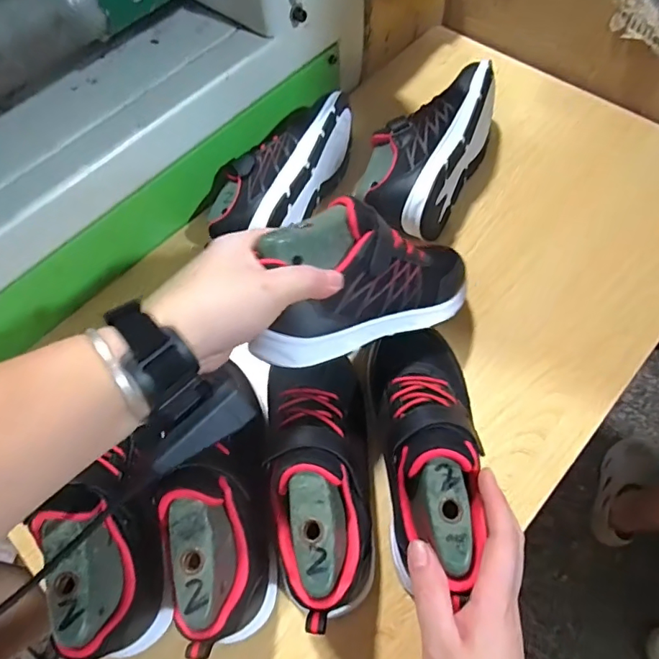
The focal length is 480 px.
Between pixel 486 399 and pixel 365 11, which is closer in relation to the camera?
pixel 486 399

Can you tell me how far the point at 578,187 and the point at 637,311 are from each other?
6.44 inches

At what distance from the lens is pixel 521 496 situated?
16.05 inches

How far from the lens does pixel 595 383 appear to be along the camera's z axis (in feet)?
1.489

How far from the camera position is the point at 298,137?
51.0cm

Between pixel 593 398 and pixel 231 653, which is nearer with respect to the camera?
pixel 231 653

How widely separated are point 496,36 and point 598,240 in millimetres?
342

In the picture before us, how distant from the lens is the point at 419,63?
0.666 meters

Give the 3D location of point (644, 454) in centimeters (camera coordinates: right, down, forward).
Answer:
(75.9, 30.0, 116.5)

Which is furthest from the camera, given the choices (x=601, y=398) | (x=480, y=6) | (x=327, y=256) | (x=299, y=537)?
(x=480, y=6)

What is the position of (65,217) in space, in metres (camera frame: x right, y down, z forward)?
(-0.247, -0.105, 0.453)

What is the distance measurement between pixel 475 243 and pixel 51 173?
16.88 inches

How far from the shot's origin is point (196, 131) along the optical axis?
1.639 ft

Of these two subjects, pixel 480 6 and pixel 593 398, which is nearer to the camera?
pixel 593 398

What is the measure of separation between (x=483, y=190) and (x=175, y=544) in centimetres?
48.2

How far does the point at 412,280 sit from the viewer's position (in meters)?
0.394

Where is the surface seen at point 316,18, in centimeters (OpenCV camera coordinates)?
(-1.5, -34.0, 52.9)

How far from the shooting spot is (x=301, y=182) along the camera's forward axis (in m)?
0.504

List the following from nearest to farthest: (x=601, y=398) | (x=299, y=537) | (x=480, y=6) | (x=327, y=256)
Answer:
(x=299, y=537)
(x=327, y=256)
(x=601, y=398)
(x=480, y=6)

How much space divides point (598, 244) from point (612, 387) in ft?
0.551

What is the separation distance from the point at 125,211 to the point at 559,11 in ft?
1.880

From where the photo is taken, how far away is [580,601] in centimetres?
106.6

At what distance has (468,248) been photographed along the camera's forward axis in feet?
1.729
